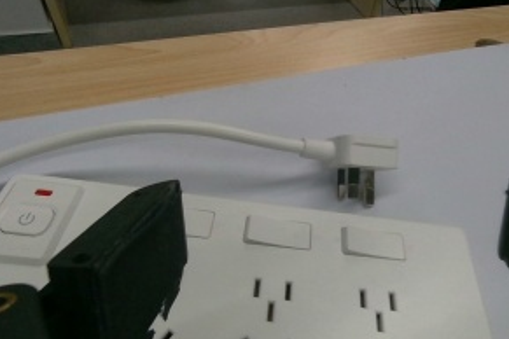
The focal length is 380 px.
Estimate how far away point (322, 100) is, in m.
0.276
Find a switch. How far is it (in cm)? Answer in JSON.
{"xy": [366, 242], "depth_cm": 17.3}
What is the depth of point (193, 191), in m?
0.210
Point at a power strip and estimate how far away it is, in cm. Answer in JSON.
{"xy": [329, 297], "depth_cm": 15.6}
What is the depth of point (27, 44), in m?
1.176
